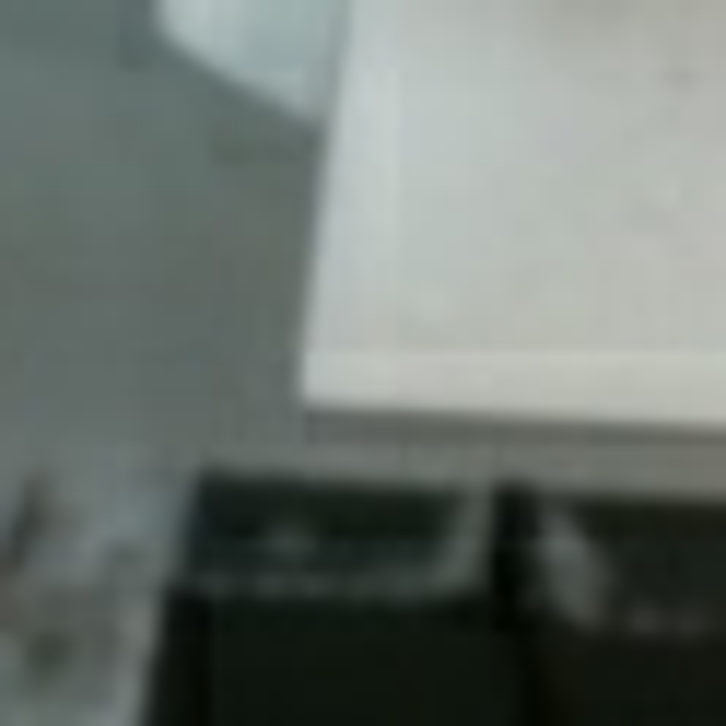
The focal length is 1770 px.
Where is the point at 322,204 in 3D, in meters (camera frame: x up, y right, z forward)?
(0.008, -0.002, 0.085)

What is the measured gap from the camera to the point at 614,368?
0.086 m

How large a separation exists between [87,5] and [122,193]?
0.012 m

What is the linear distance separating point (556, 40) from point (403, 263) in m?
0.013

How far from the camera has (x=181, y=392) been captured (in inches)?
4.70

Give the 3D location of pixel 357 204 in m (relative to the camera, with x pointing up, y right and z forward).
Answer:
(0.008, 0.000, 0.085)

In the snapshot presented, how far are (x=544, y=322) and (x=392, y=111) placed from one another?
0.013 metres

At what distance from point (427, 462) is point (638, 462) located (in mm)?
14

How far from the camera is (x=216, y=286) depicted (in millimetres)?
115

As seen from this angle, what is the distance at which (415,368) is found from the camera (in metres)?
0.087

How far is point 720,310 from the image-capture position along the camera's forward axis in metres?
0.085

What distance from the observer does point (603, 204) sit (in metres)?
0.083

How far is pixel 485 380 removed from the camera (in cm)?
8.7

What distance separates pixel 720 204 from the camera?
3.24 inches

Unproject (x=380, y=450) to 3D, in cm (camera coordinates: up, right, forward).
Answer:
(-0.6, 0.1, 12.0)

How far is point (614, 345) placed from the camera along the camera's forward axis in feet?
0.282
